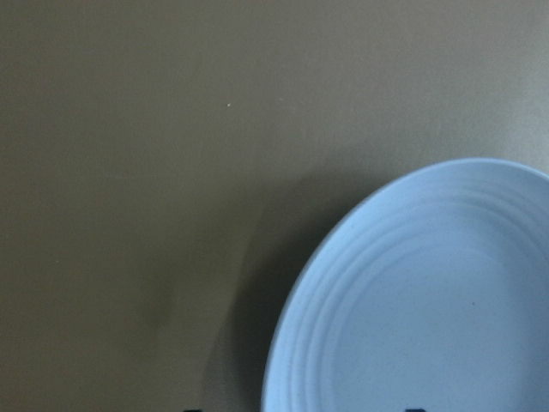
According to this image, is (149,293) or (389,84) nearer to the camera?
(149,293)

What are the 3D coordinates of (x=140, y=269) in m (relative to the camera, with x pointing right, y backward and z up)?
(-0.060, -0.176, -0.027)

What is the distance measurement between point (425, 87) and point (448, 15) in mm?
44

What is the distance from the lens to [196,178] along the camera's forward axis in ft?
0.600

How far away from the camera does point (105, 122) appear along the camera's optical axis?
0.171 metres

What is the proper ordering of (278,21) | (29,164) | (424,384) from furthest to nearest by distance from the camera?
(424,384) > (278,21) > (29,164)

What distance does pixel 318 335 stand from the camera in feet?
0.626

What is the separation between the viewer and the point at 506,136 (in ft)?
0.771

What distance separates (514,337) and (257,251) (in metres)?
0.167

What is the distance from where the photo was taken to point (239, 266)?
190 mm

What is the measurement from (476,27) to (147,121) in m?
0.190

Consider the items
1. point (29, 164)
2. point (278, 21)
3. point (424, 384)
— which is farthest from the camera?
point (424, 384)

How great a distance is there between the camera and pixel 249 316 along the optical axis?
19.1 centimetres

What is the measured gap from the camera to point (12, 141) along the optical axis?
161 millimetres

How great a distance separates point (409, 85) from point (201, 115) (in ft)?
0.372

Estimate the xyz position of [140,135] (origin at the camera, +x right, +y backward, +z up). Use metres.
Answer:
(-0.059, -0.176, 0.032)

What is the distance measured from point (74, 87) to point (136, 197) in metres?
0.052

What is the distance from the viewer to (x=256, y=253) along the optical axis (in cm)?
19.2

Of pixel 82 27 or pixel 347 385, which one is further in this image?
pixel 347 385

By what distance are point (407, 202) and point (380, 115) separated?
49 millimetres

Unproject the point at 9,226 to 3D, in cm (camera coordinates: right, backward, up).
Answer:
(-10.8, -16.1, -0.7)

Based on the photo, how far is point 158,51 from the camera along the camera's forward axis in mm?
177

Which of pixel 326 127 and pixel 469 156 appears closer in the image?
pixel 326 127
